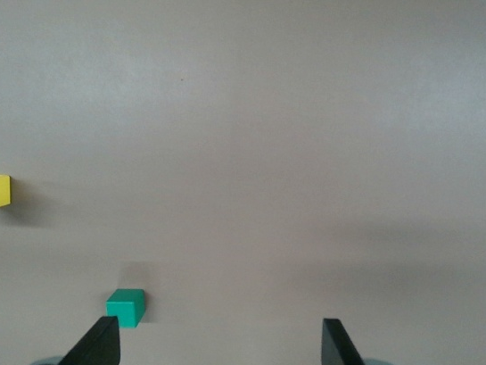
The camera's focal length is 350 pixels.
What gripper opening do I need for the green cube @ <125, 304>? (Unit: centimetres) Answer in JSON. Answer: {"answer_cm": 6.5}
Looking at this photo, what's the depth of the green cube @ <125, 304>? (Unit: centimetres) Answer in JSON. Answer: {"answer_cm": 57.9}
